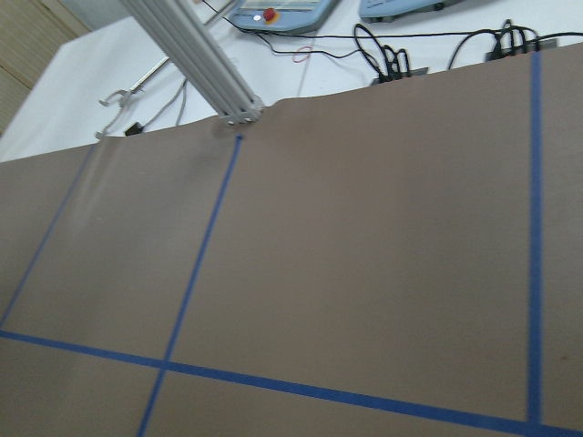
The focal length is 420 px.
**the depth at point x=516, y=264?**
It's roughly 383 millimeters from the lens.

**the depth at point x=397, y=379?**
It's roughly 383 millimeters from the lens.

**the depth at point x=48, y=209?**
It's roughly 828 millimeters from the lens.

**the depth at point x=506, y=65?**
It's roughly 494 millimeters from the lens.

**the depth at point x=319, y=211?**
It's roughly 517 millimeters from the lens.

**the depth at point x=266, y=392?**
It's roughly 435 millimeters from the lens.

